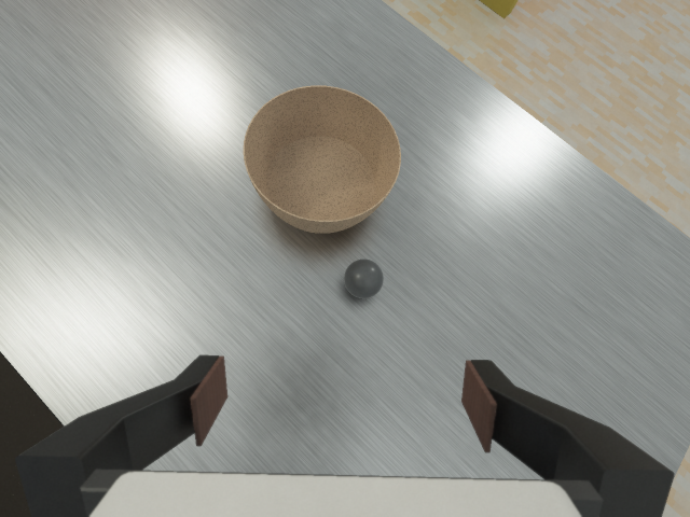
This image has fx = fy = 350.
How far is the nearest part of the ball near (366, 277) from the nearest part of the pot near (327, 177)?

3.4 centimetres

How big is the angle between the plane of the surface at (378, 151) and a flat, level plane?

75 deg

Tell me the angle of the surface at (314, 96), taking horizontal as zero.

84 deg

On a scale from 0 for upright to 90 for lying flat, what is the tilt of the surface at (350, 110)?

9 deg

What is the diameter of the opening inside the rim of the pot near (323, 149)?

15.0 centimetres

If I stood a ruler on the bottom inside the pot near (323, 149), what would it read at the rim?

6.3 centimetres

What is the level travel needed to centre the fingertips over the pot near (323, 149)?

20.6 centimetres

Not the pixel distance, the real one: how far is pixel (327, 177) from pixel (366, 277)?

13.7 centimetres

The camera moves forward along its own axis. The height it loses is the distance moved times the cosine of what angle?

18 deg

